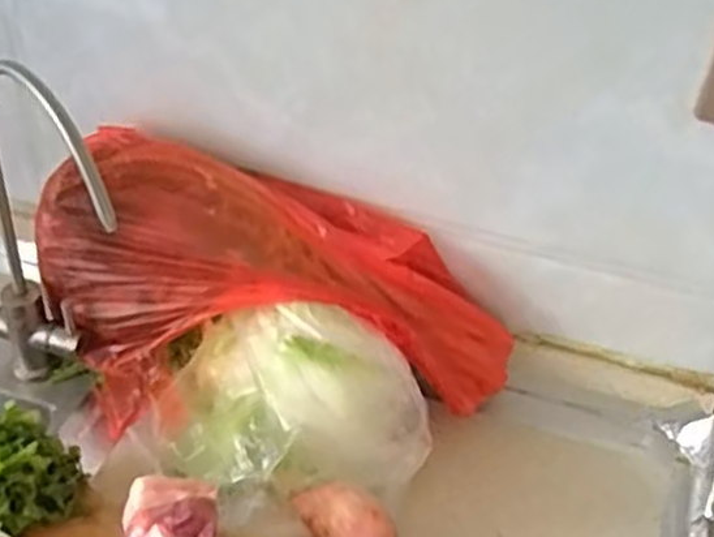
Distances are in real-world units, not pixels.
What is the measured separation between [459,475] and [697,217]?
275 mm

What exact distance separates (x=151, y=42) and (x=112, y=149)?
0.291 ft

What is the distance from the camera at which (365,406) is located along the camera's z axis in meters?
0.673

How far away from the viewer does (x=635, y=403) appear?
78.9cm

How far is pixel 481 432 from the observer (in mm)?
779

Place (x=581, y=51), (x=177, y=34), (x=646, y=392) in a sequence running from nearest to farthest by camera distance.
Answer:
(x=581, y=51), (x=177, y=34), (x=646, y=392)

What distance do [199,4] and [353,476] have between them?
1.215 feet

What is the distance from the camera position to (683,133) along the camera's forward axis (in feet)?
2.092

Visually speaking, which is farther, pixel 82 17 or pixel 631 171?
pixel 82 17

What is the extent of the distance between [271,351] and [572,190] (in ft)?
0.842

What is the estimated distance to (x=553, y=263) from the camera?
73.3cm

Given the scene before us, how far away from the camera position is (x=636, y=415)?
0.793 meters

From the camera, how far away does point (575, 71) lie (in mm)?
635

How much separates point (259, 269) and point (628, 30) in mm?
327

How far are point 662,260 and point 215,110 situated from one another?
14.61 inches

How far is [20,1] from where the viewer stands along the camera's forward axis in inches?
30.25

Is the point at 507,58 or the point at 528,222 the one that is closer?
the point at 507,58

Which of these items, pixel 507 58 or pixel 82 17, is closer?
pixel 507 58

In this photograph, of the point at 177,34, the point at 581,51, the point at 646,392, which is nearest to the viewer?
the point at 581,51

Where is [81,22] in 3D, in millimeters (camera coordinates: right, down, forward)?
(-222, -198, 740)

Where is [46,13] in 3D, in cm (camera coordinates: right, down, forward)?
(-25.6, -21.0, 75.9)

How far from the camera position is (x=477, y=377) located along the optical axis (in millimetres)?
752

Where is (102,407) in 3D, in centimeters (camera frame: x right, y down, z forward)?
(-21.0, 11.5, 75.9)
